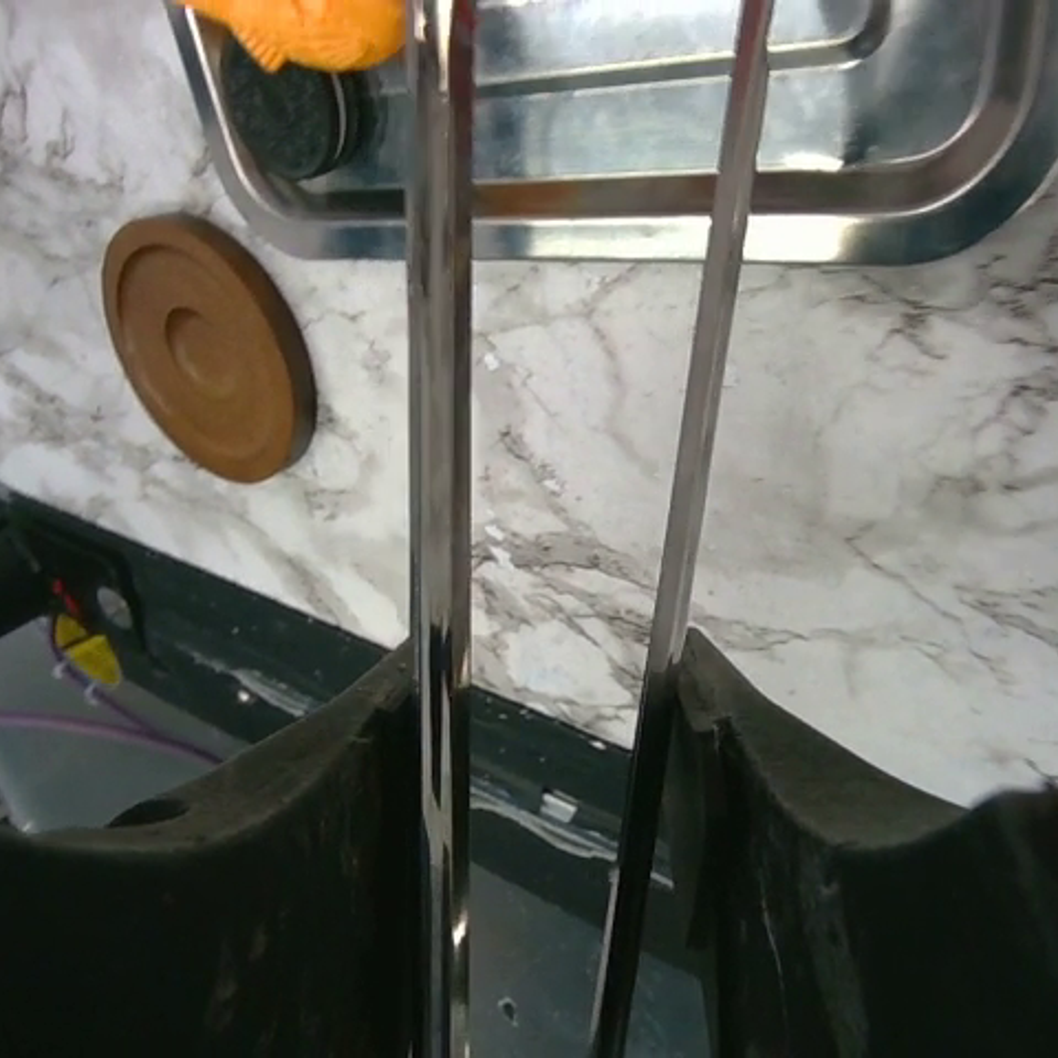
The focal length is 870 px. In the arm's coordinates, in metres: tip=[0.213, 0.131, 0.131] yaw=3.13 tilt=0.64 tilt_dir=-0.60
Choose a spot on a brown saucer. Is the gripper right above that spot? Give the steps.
Brown saucer: pixel (206, 336)
Where the gripper would land: (794, 406)
Error right in the picture ~ -0.239 m
Error up in the picture ~ -0.018 m (measured parallel to the ground, though from here the point appears above the landing spot)
Picture right, in the arm's axes = (cos(yaw), sin(yaw)) = (cos(3.13), sin(3.13)) = (-1.000, 0.012)
Picture up, in the arm's axes = (-sin(yaw), cos(yaw)) = (-0.012, -1.000)
Move = error right * picture right + error up * picture up = -0.239 * (-1.000, 0.012) + (-0.018) * (-0.012, -1.000) = (0.239, 0.015) m
New position = tip + move = (0.213, 0.131) + (0.239, 0.015) = (0.452, 0.146) m
Distance to move = sqrt(0.239**2 + 0.015**2) = 0.239 m
Lined up (within 0.02 m)? 0.239 >= 0.02, so no
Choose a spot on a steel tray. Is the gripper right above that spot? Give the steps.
Steel tray: pixel (922, 115)
Where the gripper would land: (794, 406)
Error right in the picture ~ 0.021 m
Error up in the picture ~ 0.073 m
Picture right, in the arm's axes = (cos(yaw), sin(yaw)) = (cos(3.13), sin(3.13)) = (-1.000, 0.012)
Picture up, in the arm's axes = (-sin(yaw), cos(yaw)) = (-0.012, -1.000)
Move = error right * picture right + error up * picture up = 0.021 * (-1.000, 0.012) + 0.073 * (-0.012, -1.000) = (-0.022, -0.073) m
New position = tip + move = (0.213, 0.131) + (-0.022, -0.073) = (0.191, 0.058) m
Distance to move = sqrt((-0.022)**2 + (-0.073)**2) = 0.076 m
Lined up (within 0.02 m)? 0.076 >= 0.02, so no
